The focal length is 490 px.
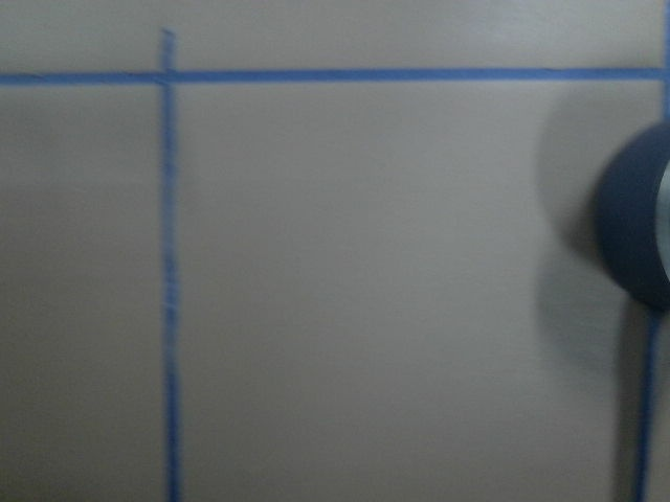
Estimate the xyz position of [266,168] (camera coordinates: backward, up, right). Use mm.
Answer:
(-388, 68, -55)

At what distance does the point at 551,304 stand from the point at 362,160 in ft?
0.650

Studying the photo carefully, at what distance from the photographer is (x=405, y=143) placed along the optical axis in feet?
1.286

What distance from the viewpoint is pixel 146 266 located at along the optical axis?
39.0 cm

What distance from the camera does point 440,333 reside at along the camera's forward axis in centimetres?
40.5

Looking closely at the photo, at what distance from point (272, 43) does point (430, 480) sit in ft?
1.256

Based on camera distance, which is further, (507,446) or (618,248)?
(507,446)

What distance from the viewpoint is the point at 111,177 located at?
1.256ft

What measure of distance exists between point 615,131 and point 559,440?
0.868 feet

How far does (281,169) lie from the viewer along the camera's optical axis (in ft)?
1.276

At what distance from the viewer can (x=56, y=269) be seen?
38.6 centimetres

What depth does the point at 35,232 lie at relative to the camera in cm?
38.3

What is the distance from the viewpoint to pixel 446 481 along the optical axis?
416 mm

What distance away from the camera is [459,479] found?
41.6 centimetres

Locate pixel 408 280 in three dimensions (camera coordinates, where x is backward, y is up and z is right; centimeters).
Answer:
(-40.1, -2.2, 6.0)

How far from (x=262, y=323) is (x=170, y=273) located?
84 millimetres

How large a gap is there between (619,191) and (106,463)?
0.463 metres

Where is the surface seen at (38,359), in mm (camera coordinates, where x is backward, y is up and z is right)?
(-392, -85, -240)

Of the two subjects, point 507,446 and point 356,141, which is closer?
point 356,141

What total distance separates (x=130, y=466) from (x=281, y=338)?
165 mm

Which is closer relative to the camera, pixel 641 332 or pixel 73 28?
pixel 73 28
